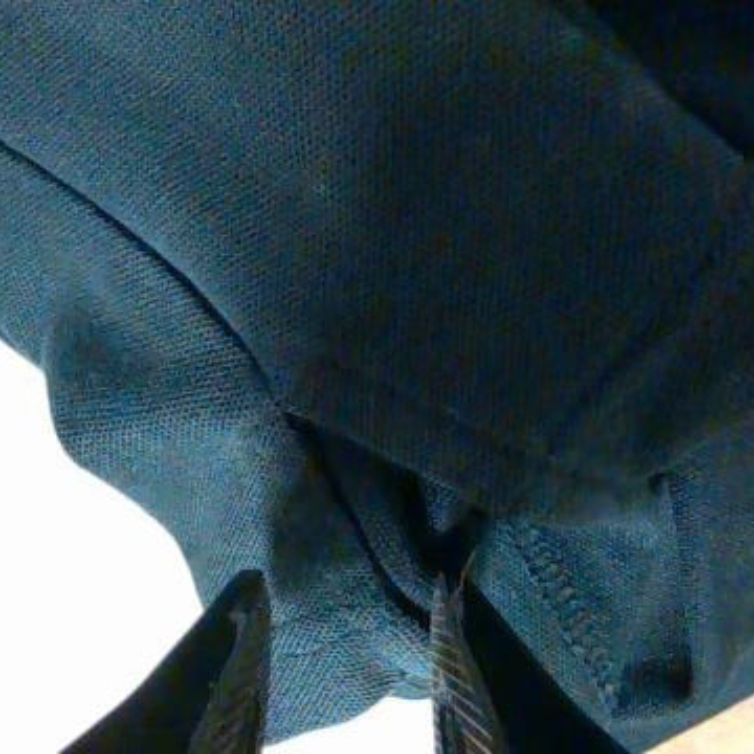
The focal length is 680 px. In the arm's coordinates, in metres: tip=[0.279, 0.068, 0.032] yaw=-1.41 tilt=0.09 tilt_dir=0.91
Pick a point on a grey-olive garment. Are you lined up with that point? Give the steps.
Grey-olive garment: pixel (522, 281)
Going straight down, the gripper lands at: (362, 511)
Error right in the picture ~ 0.024 m
Error up in the picture ~ 0.043 m
Picture right, in the arm's axes = (cos(yaw), sin(yaw)) = (cos(-1.41), sin(-1.41)) = (0.160, -0.987)
Picture up, in the arm's axes = (-sin(yaw), cos(yaw)) = (0.987, 0.160)
Move = error right * picture right + error up * picture up = 0.024 * (0.160, -0.987) + 0.043 * (0.987, 0.160) = (0.046, -0.017) m
Target = tip + move = (0.279, 0.068) + (0.046, -0.017) = (0.325, 0.051) m
Length of the move = sqrt(0.046**2 + (-0.017)**2) = 0.049 m
Lined up (within 0.02 m)? 0.049 >= 0.02, so no
